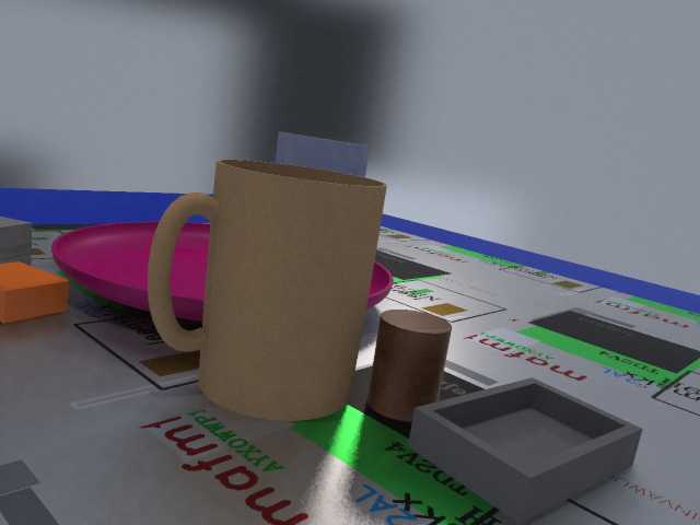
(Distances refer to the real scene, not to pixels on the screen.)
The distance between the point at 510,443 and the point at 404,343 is 6.5 cm.
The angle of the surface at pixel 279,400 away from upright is 2 deg.
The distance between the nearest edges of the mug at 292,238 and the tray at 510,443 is 4.0 cm.
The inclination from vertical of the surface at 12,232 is 1 deg.
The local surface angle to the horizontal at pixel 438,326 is 0 deg.
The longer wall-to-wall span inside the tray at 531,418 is 7.9 cm.
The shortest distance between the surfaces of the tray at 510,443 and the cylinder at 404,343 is 1.5 cm.
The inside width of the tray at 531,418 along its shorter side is 4.9 cm.
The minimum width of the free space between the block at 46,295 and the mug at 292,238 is 11.1 cm.
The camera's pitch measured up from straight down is 78 deg.
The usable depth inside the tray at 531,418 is 1.4 cm.
